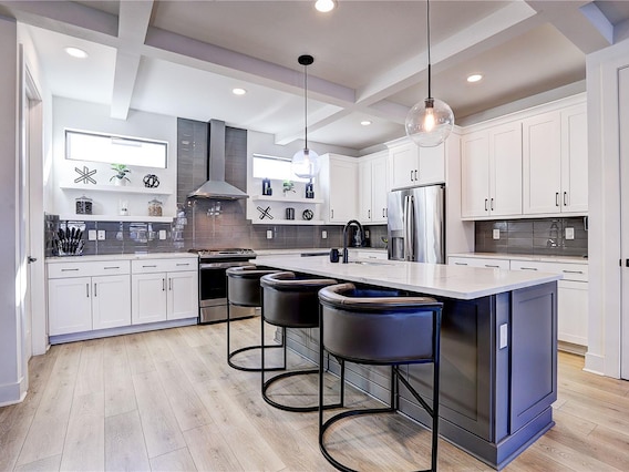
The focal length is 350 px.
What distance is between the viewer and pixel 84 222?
4265 millimetres

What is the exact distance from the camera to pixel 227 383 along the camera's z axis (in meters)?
2.65

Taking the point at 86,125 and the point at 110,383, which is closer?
the point at 110,383

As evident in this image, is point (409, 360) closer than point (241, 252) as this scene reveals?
Yes

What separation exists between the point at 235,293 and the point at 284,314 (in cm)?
83

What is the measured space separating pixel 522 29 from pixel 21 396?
4339 millimetres

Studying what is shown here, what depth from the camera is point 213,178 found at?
16.2ft

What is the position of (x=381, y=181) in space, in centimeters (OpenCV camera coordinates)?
(111, -91, 574)

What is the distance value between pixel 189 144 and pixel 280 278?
327cm

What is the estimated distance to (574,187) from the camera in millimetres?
3475

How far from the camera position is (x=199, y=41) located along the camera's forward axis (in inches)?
115

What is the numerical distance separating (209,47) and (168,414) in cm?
284

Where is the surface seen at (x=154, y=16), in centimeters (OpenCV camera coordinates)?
(-117, -161, 256)

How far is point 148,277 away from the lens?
4.09 meters

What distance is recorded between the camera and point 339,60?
10.6ft

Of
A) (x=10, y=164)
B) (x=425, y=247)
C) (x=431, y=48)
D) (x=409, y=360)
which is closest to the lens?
(x=409, y=360)

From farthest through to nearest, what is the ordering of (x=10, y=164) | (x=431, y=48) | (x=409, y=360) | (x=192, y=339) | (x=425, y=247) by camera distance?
(x=425, y=247)
(x=192, y=339)
(x=431, y=48)
(x=10, y=164)
(x=409, y=360)

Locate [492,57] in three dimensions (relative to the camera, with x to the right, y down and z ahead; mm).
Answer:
(1624, -1634, 3165)

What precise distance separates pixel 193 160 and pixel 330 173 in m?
2.21

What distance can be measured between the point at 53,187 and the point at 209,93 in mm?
2136

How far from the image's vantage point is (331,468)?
1.69m

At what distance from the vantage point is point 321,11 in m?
2.52

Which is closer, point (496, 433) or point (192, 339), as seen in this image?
point (496, 433)
